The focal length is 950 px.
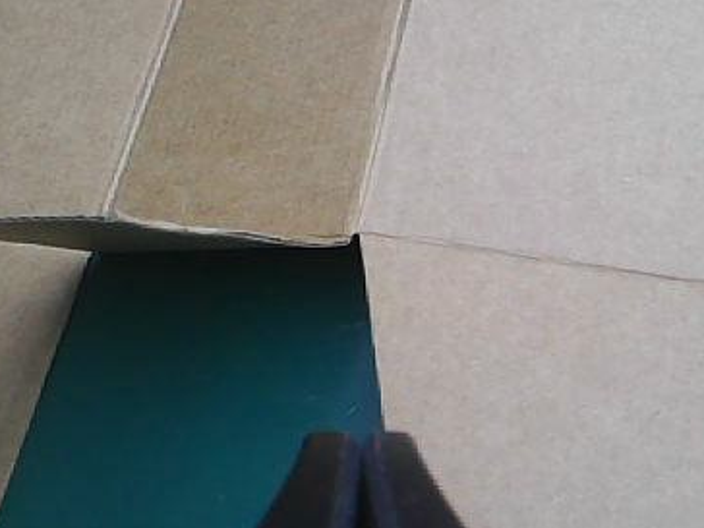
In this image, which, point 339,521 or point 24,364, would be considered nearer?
point 339,521

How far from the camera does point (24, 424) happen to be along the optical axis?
0.297m

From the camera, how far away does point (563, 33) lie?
308 millimetres

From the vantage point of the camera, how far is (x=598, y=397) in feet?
0.835

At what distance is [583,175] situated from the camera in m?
0.285

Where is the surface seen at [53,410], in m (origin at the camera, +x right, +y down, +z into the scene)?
(-0.093, 0.046, 0.299)

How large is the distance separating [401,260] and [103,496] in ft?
0.367

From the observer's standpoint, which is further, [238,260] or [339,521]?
[238,260]

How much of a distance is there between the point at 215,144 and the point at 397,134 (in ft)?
0.203

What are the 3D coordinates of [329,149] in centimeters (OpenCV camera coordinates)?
(-0.7, -3.7, 30.9)

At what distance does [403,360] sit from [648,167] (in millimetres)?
93

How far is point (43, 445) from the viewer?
0.294 meters

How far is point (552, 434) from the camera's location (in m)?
0.253

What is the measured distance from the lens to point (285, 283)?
0.993 ft

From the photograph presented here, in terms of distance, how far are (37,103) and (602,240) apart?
0.206 meters

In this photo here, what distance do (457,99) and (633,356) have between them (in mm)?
101

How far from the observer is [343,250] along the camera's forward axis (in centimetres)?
30.6

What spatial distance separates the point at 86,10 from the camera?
0.360 m

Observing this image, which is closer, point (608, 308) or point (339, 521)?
point (339, 521)

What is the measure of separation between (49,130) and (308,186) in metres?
0.103

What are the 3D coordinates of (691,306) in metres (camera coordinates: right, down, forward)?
(0.092, 0.011, 0.260)
